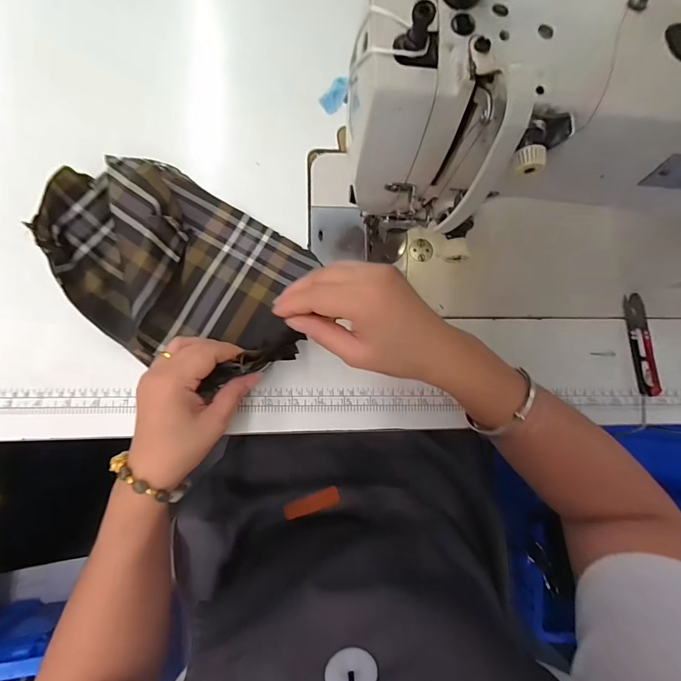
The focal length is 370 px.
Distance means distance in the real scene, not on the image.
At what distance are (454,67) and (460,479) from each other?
1.610ft

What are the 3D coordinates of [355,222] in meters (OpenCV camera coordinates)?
(0.016, -0.123, 0.392)

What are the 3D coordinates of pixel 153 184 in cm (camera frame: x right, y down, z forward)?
(-17.8, -14.8, 35.5)

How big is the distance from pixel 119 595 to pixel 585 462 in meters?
0.392

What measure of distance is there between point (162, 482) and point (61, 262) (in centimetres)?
21.6

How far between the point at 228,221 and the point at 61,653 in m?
0.393

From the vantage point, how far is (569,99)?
178 millimetres

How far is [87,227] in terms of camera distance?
0.350 meters

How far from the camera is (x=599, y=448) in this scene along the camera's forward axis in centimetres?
30.8

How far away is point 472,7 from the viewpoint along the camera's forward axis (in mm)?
174

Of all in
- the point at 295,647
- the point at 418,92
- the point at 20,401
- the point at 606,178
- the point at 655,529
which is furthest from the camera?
the point at 20,401

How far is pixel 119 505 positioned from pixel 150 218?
0.244 metres

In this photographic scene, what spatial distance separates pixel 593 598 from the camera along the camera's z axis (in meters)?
0.267

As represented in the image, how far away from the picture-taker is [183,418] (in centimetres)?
29.2

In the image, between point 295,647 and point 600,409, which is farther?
point 600,409

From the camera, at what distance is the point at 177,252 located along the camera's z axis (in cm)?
35.9

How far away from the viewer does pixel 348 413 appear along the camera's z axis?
36.1cm

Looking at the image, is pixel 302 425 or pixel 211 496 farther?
pixel 211 496

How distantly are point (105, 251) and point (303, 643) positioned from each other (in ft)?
1.210

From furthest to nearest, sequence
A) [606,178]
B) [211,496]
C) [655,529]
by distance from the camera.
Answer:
1. [211,496]
2. [655,529]
3. [606,178]

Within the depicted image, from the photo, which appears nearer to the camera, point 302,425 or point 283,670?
point 283,670

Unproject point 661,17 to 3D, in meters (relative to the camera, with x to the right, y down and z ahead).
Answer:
(0.154, -0.155, 0.184)

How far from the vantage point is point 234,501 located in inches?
18.64
